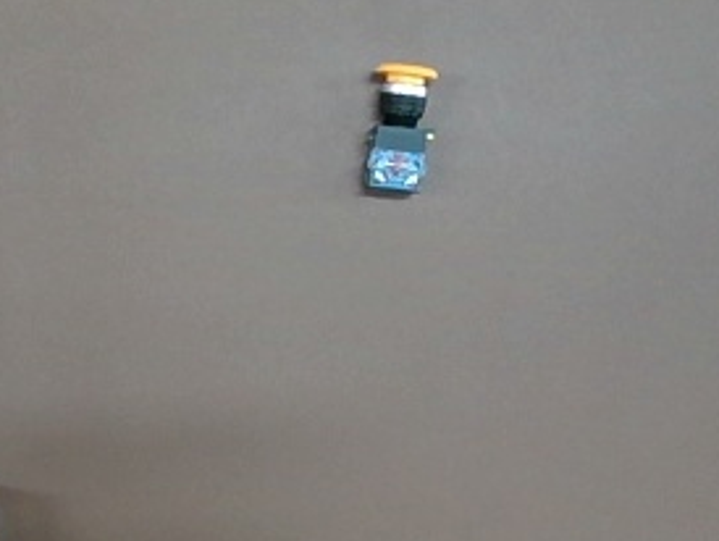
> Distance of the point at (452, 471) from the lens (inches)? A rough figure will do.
27 inches.
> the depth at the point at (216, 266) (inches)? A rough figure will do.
26 inches from the camera.
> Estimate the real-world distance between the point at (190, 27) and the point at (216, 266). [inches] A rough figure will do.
I'd say 6 inches.
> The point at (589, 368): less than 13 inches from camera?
no
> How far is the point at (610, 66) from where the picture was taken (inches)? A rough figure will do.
Its depth is about 27 inches.
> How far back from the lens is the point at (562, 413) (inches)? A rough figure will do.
27 inches.
